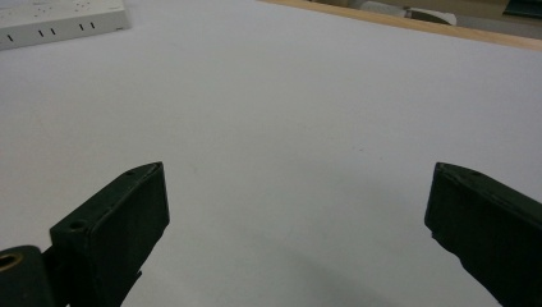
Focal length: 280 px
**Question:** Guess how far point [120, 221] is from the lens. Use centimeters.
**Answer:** The camera is 6.7 cm from point [120, 221].

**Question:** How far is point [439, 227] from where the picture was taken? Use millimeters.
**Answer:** Its depth is about 88 mm.

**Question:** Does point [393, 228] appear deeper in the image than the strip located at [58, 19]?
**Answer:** no

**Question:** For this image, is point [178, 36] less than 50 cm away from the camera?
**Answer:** yes

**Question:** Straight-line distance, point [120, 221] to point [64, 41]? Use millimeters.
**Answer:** approx 382 mm

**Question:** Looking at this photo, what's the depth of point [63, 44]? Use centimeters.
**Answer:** It's roughly 33.6 cm from the lens.

